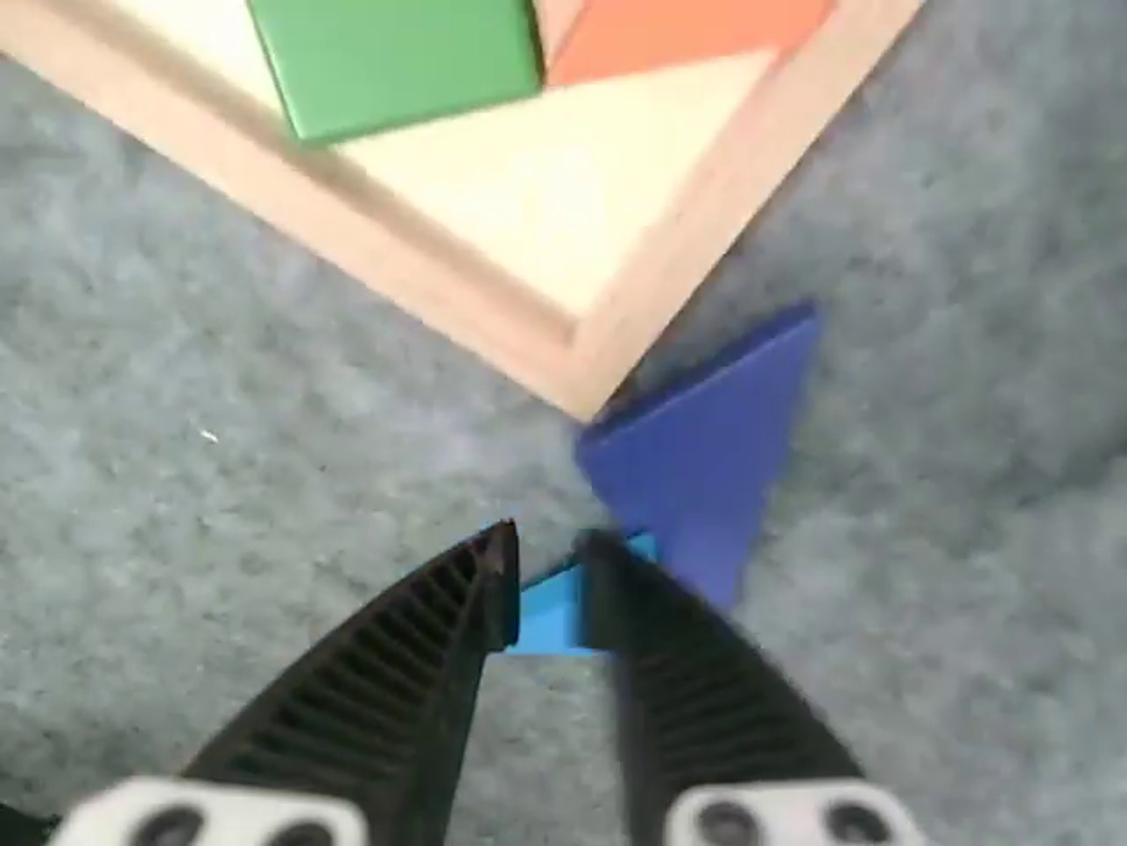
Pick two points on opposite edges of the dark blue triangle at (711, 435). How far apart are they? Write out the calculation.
Actual span ≈ 2.7 cm
Edge pixels: (626, 407), (782, 460)
Apparent span = √((782 - 626)² + (460 - 407)²) = 165 px
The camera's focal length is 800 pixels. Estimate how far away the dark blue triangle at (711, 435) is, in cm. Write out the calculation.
Distance = focal length × actual span / apparent span = 800 × 2.7 / 165 = 13.1 cm
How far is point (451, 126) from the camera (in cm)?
11.8
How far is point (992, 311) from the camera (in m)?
0.130
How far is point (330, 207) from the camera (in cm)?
11.7
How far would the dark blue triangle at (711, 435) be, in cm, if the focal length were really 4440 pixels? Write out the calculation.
Distance = focal length × actual span / apparent span = 4440 × 2.7 / 165 = 72.7 cm
